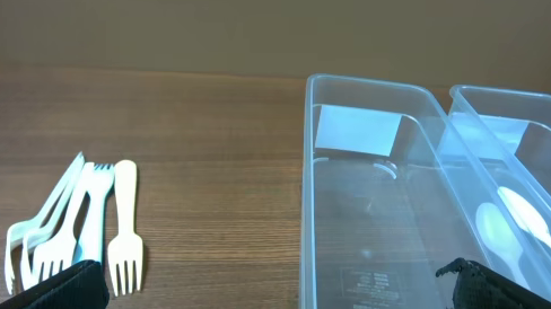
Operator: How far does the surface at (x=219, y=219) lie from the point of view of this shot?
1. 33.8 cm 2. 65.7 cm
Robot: 1
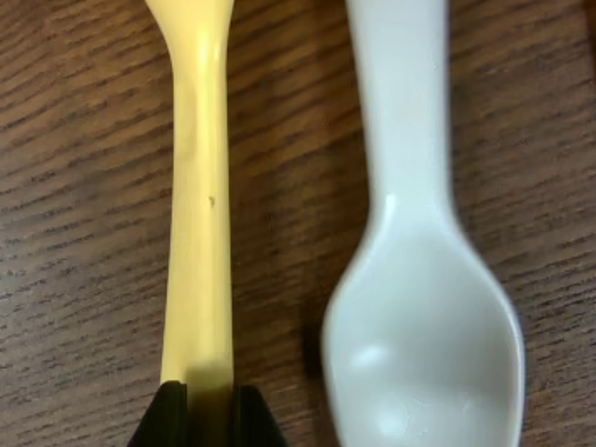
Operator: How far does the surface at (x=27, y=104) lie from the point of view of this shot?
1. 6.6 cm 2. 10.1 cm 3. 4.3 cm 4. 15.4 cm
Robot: 2
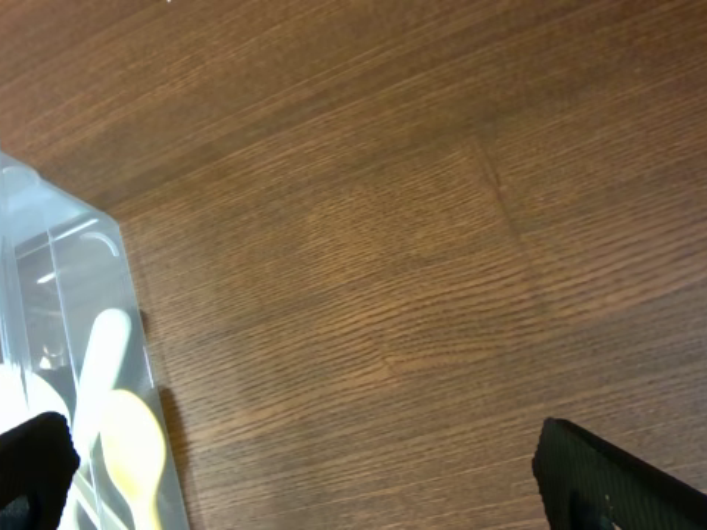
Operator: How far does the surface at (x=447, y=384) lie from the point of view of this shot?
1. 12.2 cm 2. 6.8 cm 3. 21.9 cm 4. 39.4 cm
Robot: 3
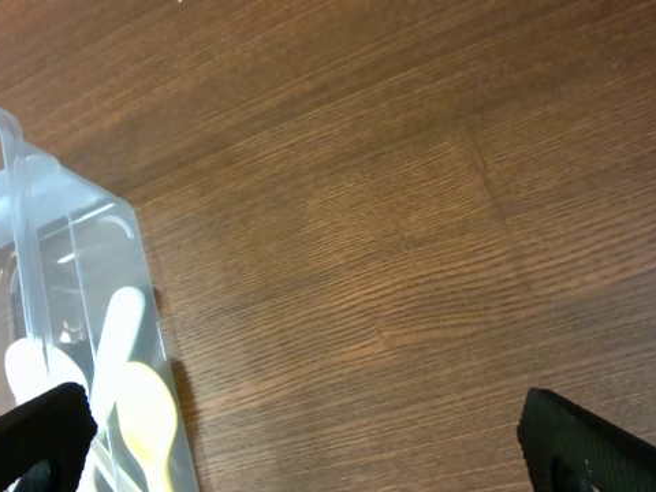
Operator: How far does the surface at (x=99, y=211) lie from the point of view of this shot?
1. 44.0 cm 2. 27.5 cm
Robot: 2
